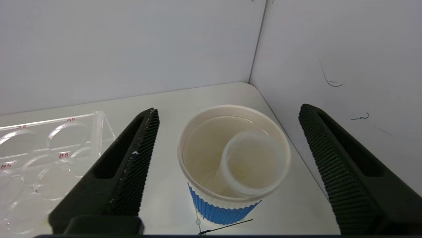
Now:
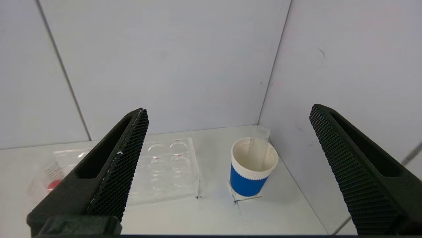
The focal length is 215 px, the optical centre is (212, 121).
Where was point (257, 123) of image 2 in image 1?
[249, 81]
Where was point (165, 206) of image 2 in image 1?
out of view
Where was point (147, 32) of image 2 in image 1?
out of view
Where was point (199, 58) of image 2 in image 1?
out of view
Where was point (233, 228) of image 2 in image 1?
out of view
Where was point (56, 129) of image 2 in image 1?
out of view
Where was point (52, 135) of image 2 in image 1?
out of view
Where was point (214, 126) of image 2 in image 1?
[176, 87]
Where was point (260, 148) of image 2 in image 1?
[248, 129]
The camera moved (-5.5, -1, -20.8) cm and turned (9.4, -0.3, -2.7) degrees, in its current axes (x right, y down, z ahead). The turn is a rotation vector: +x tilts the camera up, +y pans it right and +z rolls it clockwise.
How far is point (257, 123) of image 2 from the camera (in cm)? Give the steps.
Match in image 1: (249, 81)
Lens distortion: small
With the camera's turn undone = (249, 81) rotated by (-9.4, 0.3, 2.7) degrees = (251, 118)
Disparity in x = 251 - 257 = -6 px, too small to triangulate
Depth ≈ 56.1 cm
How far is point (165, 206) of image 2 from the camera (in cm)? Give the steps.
Match in image 1: out of view, so can't triangulate
Depth ≈ 36.3 cm
